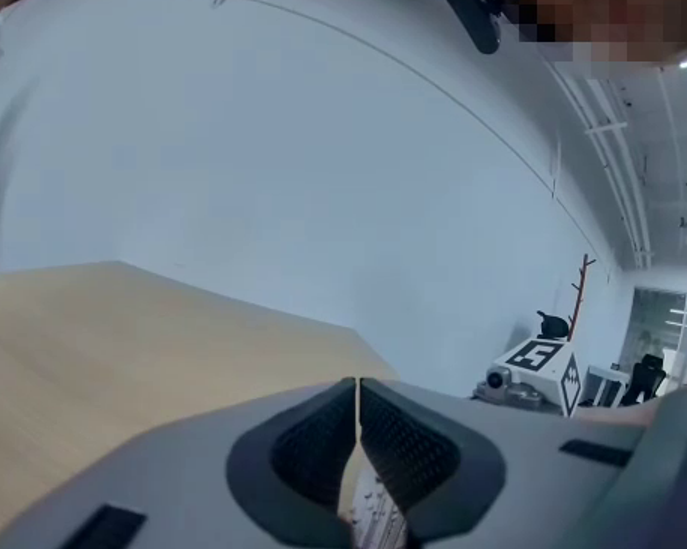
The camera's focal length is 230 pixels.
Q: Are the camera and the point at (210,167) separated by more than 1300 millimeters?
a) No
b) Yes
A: a)
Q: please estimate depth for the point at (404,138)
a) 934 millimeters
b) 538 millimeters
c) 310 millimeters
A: a)
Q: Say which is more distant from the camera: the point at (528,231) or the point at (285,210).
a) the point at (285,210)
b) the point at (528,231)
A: b)
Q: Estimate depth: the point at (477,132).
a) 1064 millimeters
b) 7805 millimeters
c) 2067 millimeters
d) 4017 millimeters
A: a)
